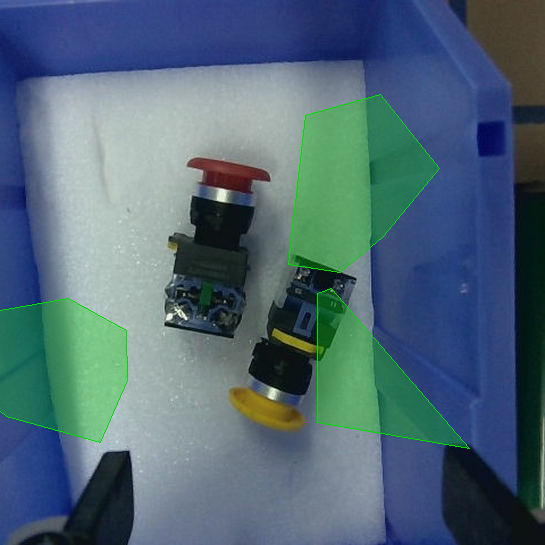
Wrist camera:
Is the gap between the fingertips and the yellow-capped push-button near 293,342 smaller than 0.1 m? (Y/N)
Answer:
Y
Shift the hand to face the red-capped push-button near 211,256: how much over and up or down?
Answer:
0.027 m to the left; 0.057 m up
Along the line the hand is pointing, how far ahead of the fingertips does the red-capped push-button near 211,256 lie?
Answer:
Approx. 0.084 m
